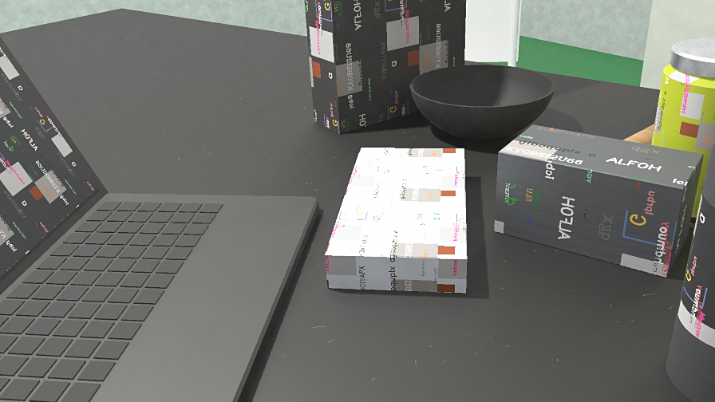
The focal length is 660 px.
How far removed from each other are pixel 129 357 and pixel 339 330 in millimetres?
132

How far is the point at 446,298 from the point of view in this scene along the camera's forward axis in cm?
46.4

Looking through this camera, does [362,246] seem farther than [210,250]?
No

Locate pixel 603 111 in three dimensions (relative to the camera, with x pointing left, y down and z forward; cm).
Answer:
(-29.1, -10.6, 78.5)

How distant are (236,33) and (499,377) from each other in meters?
1.01

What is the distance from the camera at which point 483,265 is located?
0.50 m

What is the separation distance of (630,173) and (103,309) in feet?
1.23

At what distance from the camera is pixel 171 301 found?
457mm

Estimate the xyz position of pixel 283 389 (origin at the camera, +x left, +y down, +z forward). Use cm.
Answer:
(4.3, 11.1, 39.1)

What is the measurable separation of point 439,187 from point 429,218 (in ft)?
0.19

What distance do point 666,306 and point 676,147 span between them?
5.79 inches

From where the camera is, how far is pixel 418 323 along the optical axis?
0.44m

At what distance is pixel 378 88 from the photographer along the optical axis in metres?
0.77

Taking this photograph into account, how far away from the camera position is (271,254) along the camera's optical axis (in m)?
0.51

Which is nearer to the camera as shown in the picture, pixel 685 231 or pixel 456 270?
pixel 456 270

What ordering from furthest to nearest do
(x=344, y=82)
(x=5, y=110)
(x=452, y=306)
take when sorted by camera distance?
(x=344, y=82)
(x=5, y=110)
(x=452, y=306)

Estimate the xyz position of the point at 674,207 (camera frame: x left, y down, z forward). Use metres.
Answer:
(-0.215, 0.005, 0.450)

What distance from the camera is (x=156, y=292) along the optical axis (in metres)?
0.47

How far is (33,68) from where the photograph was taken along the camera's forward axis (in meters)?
1.09

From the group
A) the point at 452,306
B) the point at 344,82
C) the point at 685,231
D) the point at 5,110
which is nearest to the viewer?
the point at 452,306

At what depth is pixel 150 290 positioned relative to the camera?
468 millimetres

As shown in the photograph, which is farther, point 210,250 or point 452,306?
point 210,250

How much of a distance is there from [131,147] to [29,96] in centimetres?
18.6
